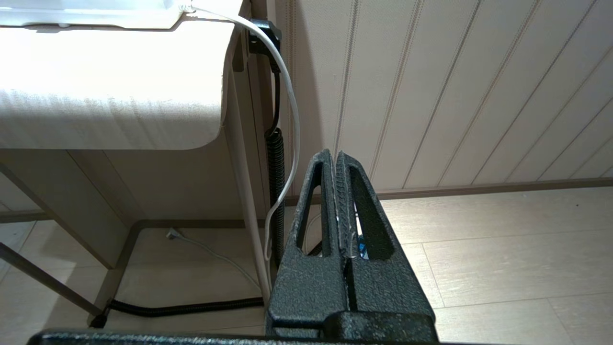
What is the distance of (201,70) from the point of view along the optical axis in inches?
7.68

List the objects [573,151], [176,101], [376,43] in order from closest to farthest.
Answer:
[176,101]
[376,43]
[573,151]

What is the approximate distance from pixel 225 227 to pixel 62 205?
16.73 inches

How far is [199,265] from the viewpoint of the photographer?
926 millimetres

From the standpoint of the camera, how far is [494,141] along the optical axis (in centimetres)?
83.1

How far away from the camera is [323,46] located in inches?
23.85

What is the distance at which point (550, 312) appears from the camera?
2.806 ft

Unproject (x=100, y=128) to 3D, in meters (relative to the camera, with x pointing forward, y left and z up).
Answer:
(0.206, 0.139, 0.030)

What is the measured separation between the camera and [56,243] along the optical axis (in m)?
0.96

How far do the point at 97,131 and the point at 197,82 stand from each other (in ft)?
0.26

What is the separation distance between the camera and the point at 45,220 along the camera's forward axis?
3.352 ft

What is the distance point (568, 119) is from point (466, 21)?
43.1cm

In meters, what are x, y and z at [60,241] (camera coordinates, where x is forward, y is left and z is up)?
(0.961, 0.776, -0.215)

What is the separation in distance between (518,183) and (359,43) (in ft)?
2.50

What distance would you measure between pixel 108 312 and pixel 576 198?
60.37 inches

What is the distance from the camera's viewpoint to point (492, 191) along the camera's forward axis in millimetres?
1064

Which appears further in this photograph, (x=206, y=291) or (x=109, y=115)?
(x=206, y=291)

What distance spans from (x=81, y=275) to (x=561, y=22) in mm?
1316

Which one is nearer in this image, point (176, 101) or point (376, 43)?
point (176, 101)

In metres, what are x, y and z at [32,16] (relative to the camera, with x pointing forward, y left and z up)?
(0.223, 0.200, 0.114)

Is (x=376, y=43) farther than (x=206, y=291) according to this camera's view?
No

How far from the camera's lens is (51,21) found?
22.4 centimetres

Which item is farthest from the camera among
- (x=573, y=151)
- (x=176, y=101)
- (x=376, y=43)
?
(x=573, y=151)
